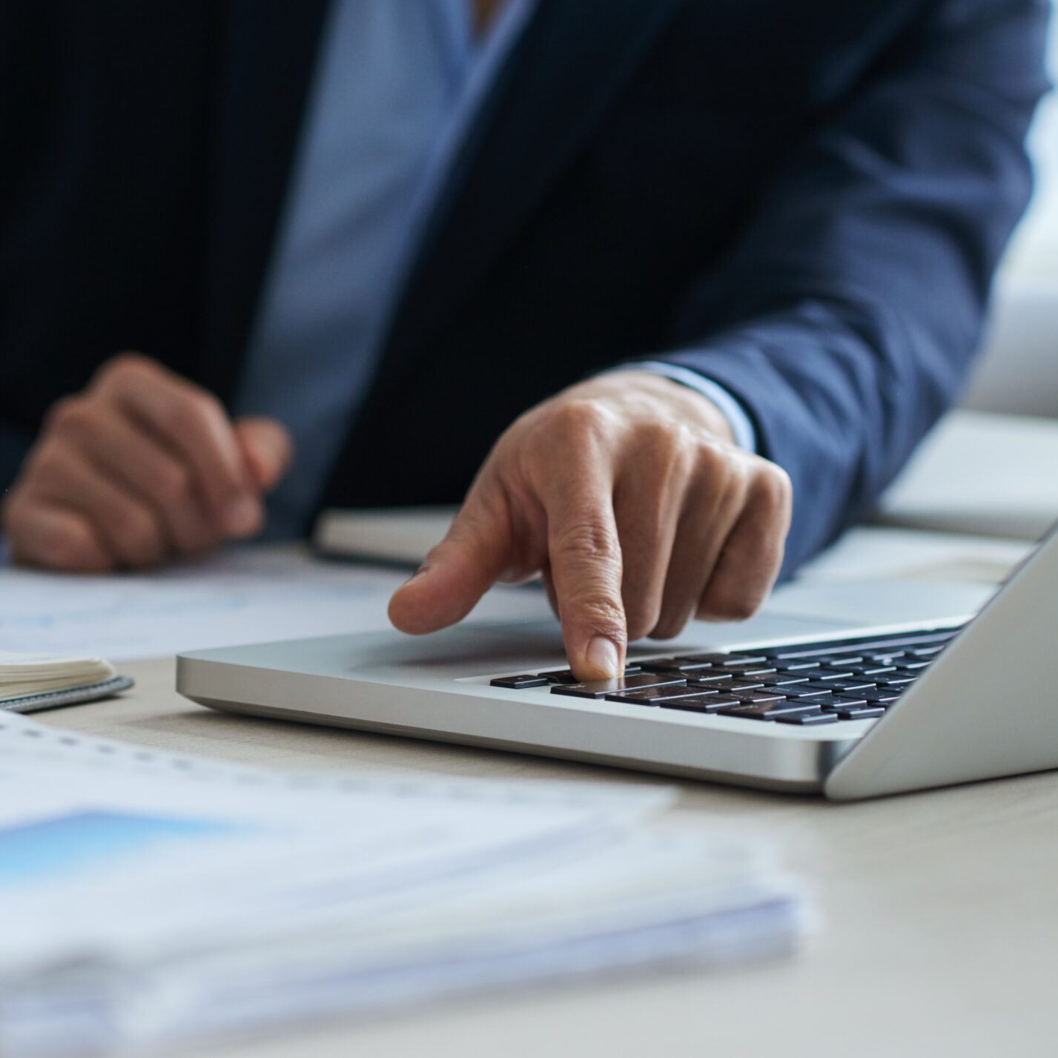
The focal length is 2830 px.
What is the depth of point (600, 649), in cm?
68.5
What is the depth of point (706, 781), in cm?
63.4
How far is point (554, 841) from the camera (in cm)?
51.0
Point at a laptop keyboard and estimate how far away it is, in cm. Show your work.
Position in the image: (765, 681)
Edge pixels: (495, 685), (924, 669)
Size in pixels = √((924 − 495)² + (685 − 669)²) = 429 px
Physical size ≈ 10.5 cm
Depth = focal length × physical size ÷ size in pixels = 2830 × 10.5 ÷ 429 = 69.3 cm
